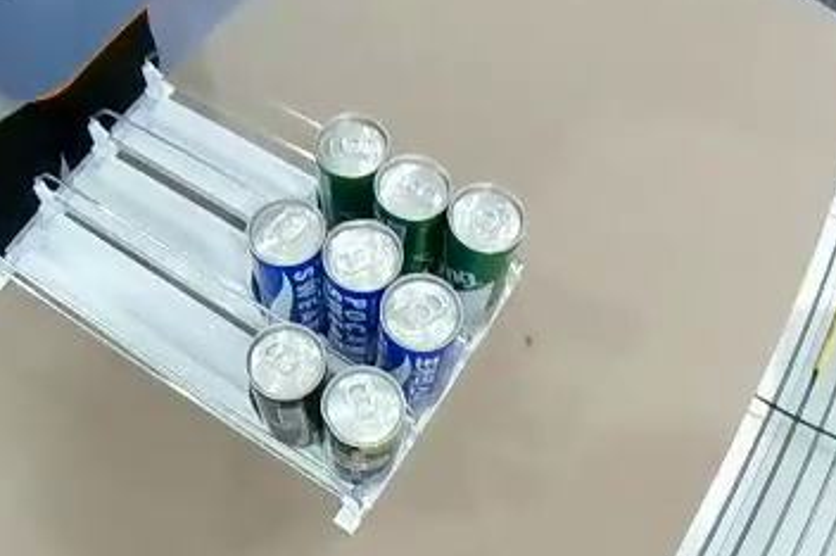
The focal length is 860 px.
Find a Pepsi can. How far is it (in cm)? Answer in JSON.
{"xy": [421, 307], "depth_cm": 52.5}
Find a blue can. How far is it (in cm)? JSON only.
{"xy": [288, 229], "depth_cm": 55.1}
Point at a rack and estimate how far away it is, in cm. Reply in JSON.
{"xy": [136, 248], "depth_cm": 70.2}
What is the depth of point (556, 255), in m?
0.691
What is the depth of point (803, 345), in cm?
80.0
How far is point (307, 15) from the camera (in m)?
0.787
